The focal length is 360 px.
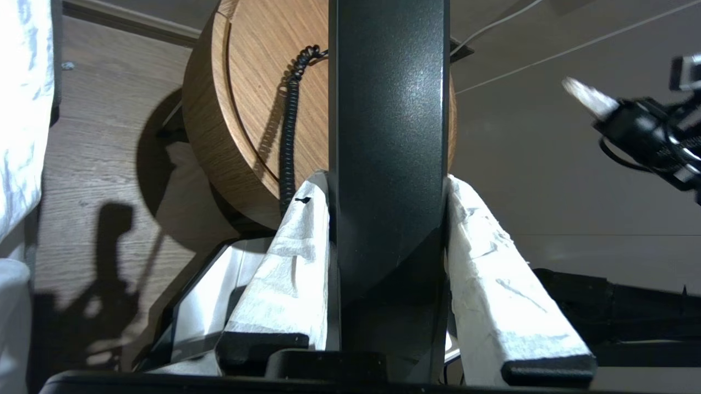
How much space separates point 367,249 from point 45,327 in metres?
0.932

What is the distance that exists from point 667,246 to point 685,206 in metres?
0.089

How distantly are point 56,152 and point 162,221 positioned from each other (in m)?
0.253

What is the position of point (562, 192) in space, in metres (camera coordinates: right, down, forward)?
(0.559, -0.013, 0.933)

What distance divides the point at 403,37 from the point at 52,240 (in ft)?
3.018

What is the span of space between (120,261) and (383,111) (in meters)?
0.917

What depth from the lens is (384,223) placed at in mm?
92

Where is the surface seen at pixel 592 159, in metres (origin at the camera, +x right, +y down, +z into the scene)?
(0.604, -0.094, 0.880)

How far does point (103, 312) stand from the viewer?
2.591 feet

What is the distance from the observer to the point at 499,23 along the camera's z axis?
2.864ft

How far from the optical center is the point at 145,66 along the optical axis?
860 mm

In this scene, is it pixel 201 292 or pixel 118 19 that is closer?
pixel 201 292

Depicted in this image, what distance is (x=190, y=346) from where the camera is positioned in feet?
2.128

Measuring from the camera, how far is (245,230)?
100.0cm

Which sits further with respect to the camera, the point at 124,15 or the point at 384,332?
the point at 124,15

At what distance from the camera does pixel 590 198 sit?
875 mm

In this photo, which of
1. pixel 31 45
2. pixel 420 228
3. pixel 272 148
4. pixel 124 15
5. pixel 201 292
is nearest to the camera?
pixel 420 228

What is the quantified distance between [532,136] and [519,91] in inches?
5.97

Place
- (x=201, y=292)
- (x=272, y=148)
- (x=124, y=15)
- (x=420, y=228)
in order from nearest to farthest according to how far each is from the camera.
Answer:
(x=420, y=228) → (x=272, y=148) → (x=201, y=292) → (x=124, y=15)

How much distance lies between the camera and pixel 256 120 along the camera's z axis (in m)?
0.416

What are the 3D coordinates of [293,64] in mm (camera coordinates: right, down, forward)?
(-73, -169, 457)

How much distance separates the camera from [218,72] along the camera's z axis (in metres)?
0.391

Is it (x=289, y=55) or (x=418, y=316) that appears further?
(x=289, y=55)
